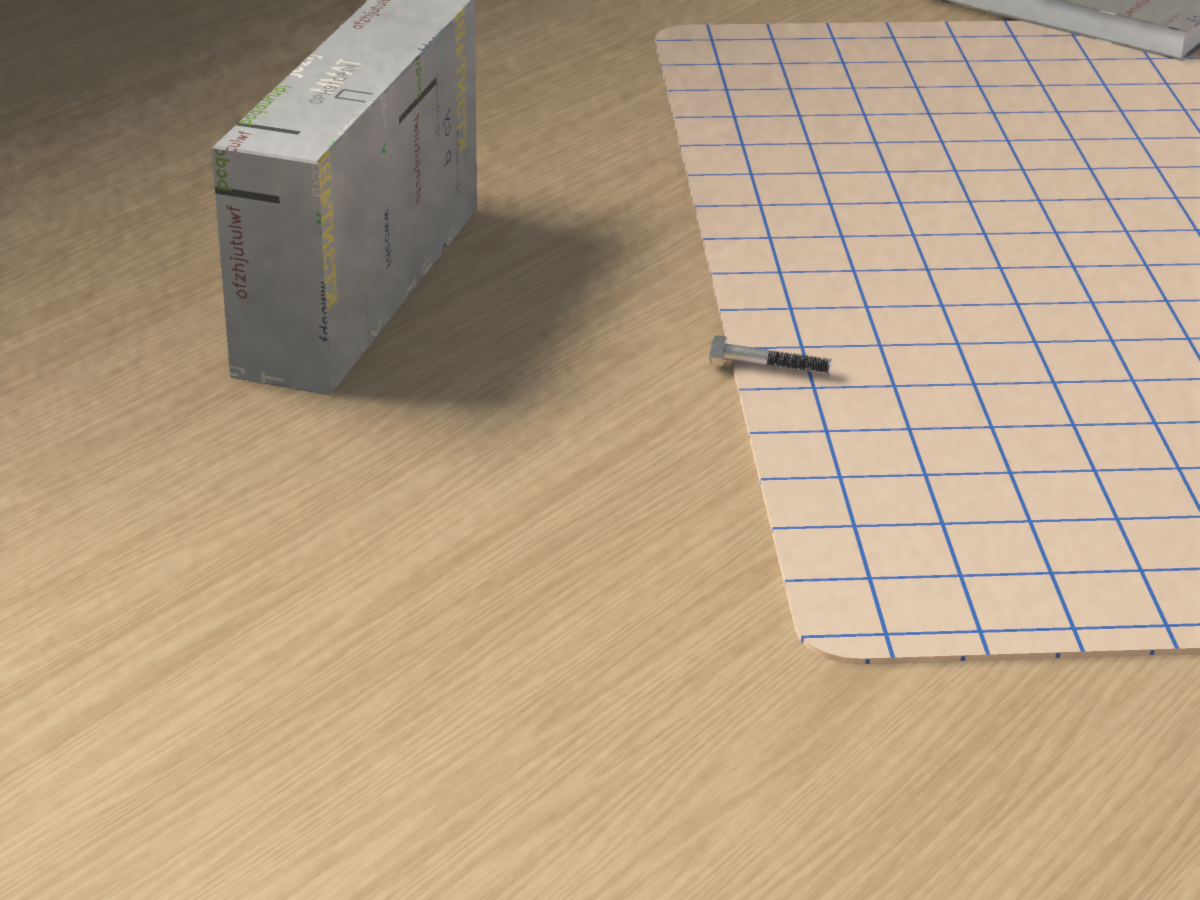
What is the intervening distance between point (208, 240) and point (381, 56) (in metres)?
0.12

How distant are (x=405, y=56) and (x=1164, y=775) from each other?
38.0cm

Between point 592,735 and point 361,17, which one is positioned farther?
point 361,17

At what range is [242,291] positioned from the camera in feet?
2.62

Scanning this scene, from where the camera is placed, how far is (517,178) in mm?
962

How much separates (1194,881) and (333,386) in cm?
35.1

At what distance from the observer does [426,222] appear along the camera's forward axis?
2.884 ft

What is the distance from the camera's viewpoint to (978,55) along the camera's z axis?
1076 millimetres

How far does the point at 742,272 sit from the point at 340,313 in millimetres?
170

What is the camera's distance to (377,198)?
0.82 m

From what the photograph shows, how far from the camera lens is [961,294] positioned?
879 mm

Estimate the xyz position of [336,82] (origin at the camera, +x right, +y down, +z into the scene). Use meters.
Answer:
(-0.094, -0.131, 0.818)

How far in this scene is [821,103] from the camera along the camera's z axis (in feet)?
3.37

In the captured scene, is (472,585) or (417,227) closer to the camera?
(472,585)

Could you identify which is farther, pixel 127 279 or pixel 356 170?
pixel 127 279

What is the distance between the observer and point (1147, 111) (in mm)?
1026

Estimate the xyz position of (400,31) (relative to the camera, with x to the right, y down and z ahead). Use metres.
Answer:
(-0.074, -0.156, 0.859)
